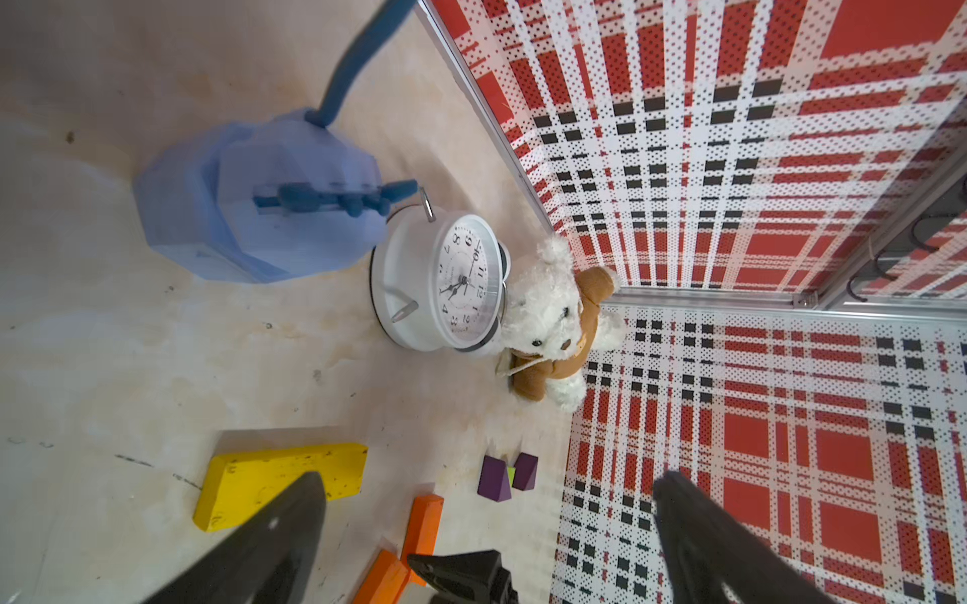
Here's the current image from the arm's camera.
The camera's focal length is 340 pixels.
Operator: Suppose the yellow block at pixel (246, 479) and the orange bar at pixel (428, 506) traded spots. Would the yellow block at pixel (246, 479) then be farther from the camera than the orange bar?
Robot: yes
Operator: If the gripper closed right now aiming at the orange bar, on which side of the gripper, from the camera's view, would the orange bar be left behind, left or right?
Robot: left
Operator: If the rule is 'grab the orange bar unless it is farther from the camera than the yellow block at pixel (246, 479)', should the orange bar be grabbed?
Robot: no
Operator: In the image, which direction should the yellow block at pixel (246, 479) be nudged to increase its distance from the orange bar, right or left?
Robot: left
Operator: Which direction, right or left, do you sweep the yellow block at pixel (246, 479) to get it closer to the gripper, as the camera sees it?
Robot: right
